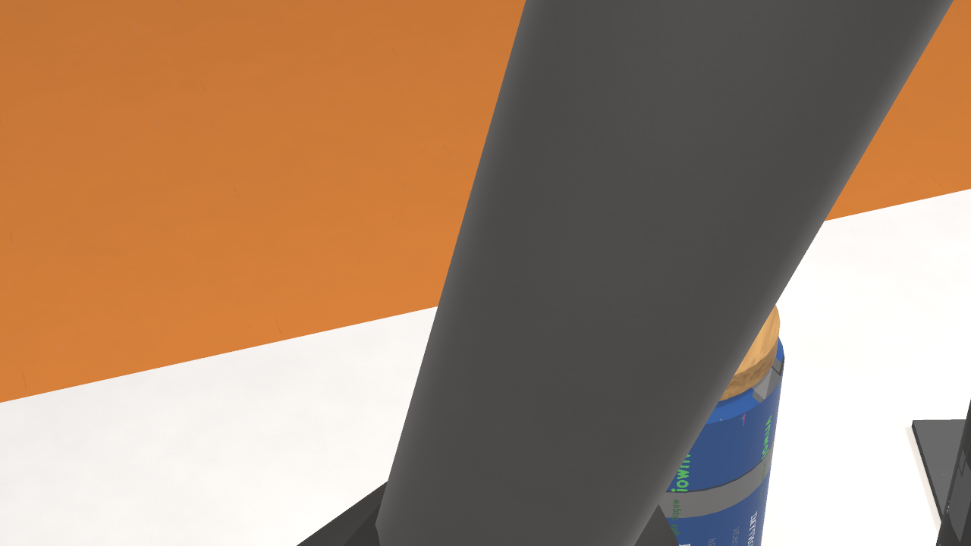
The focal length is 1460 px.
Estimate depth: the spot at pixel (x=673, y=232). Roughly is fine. 25 cm
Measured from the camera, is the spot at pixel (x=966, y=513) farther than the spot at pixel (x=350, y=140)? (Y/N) N
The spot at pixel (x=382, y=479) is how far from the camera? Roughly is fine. 70 cm
